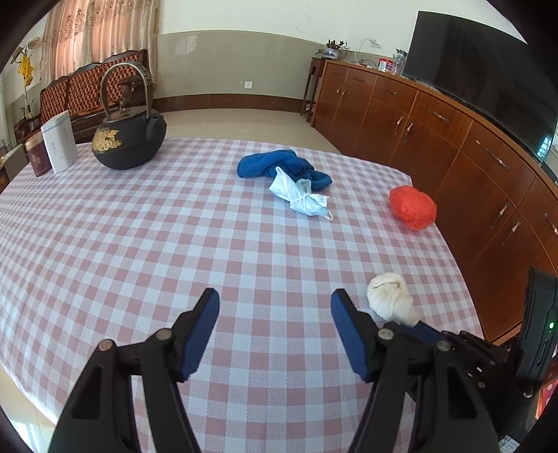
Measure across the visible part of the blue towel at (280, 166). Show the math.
Real span: about 13.6 cm
Opposite edges: (241, 158), (328, 176)
Span in the image = sqrt((328 - 241)^2 + (176 - 158)^2) = 89 px
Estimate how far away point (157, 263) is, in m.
0.190
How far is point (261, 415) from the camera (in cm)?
11.4
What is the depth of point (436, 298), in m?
0.199
